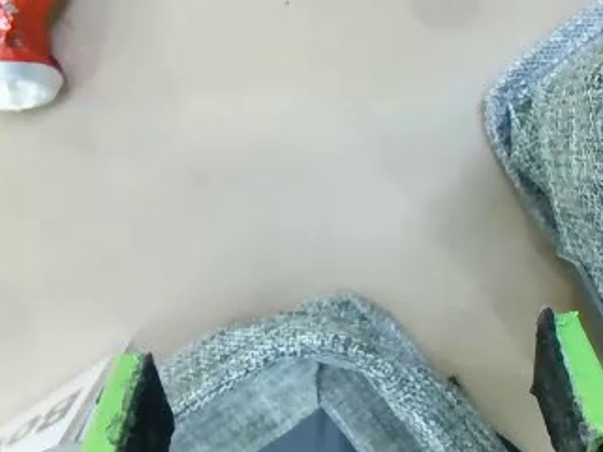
need distance the spot at pixel (x=517, y=267) to the spot at pixel (x=186, y=387)
Give it in centimetres. 12.5 cm.
Is distance camera to the spot at pixel (x=4, y=437) smaller than 20 cm? Answer yes or no. No.
Between the spot at pixel (x=186, y=387) and the spot at pixel (x=517, y=267), which is further from where the shot was taken? The spot at pixel (x=517, y=267).
What depth does the camera see the spot at pixel (x=145, y=242) at in centimetres? 26.4 cm.
At what distance from the camera does the spot at pixel (x=194, y=321) appear in centimetres? 26.1 cm.
